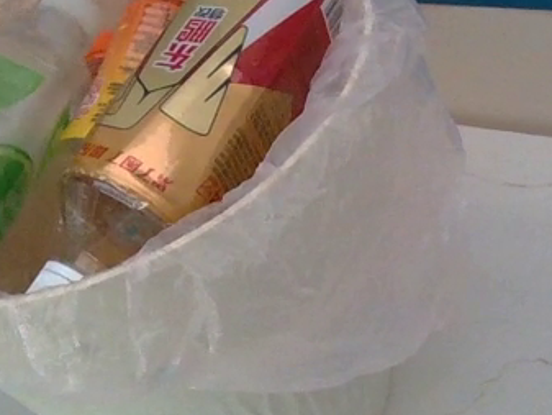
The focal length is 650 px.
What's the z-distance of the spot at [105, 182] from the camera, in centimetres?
22.8
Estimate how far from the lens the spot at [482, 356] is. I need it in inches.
18.4
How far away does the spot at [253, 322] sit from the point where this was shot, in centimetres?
21.0
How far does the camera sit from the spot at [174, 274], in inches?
7.8
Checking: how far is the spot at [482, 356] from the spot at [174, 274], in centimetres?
33.7
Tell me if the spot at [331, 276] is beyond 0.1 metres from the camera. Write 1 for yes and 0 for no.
1
